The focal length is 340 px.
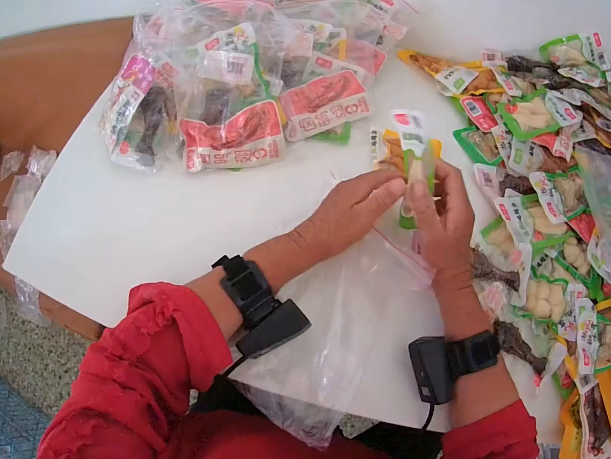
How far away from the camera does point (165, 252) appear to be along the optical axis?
1.158 feet

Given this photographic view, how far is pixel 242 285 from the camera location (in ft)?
0.973

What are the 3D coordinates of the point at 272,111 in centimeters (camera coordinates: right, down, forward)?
(-3.9, -14.3, 39.0)

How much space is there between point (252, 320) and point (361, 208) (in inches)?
5.79

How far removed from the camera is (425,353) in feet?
0.977

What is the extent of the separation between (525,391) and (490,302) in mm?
130

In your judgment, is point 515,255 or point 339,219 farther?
point 515,255

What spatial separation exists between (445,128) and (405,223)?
194mm

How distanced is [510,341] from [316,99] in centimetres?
39.7

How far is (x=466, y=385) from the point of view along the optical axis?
29.0cm

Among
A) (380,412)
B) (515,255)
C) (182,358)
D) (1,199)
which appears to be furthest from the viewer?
(1,199)

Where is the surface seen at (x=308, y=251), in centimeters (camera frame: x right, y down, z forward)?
(0.3, 2.0, 31.8)

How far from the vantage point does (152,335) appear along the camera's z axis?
0.256m

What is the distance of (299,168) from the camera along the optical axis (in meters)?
0.414

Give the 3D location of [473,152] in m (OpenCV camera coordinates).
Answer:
(0.252, -0.119, 0.452)

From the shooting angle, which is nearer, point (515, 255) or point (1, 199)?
point (515, 255)

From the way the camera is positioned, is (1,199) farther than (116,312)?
Yes

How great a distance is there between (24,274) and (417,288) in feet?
1.674

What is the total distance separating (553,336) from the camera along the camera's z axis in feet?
1.117

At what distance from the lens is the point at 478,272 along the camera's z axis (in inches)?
14.39

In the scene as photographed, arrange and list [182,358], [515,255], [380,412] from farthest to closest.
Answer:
[515,255]
[380,412]
[182,358]

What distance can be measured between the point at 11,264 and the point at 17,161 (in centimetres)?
93.4

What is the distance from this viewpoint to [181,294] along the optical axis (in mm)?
276
